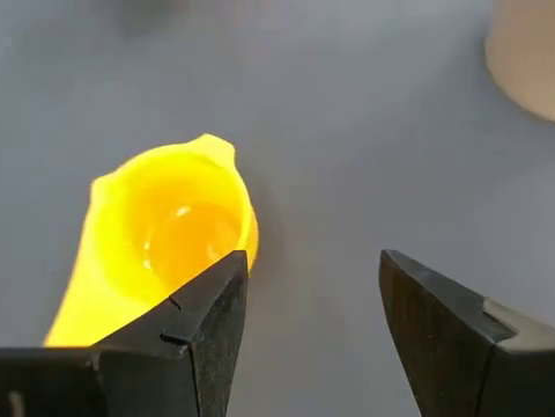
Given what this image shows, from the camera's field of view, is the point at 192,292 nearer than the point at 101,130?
Yes

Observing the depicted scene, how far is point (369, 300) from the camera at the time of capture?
173 millimetres

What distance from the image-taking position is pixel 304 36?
0.780ft

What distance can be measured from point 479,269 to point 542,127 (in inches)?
3.29

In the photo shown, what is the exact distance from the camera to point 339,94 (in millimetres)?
217

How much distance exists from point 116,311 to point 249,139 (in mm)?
114

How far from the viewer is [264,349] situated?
0.17m

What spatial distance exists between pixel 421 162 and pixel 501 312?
134mm

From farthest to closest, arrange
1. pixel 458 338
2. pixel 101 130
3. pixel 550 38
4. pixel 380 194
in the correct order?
pixel 101 130 > pixel 380 194 > pixel 550 38 > pixel 458 338

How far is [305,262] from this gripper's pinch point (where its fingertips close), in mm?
77

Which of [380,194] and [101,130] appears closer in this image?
[380,194]

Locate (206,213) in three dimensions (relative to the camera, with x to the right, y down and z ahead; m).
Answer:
(-0.036, 0.003, 0.193)

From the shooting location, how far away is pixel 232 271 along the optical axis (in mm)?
88

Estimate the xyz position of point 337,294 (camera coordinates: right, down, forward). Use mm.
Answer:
(28, 41, 177)

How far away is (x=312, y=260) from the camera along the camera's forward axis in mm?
185

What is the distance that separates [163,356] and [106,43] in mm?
278

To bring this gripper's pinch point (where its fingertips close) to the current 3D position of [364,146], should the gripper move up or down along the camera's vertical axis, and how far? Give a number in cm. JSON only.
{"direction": "up", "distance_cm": 5.2}

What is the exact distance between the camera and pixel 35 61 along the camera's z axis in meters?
0.27

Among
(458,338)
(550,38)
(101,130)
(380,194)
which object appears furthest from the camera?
(101,130)

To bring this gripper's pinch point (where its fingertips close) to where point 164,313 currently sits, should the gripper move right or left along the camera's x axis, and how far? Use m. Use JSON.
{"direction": "left", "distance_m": 0.034}

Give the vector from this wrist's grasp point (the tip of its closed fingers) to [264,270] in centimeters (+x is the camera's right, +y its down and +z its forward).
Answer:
(-2.0, 1.2, 7.9)

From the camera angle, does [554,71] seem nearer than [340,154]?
Yes

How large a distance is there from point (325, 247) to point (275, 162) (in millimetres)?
56

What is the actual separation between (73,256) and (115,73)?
126mm

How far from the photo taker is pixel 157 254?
0.624ft

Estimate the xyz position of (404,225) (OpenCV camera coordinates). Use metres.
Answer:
(0.062, 0.008, 0.183)

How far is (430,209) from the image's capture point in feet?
0.60
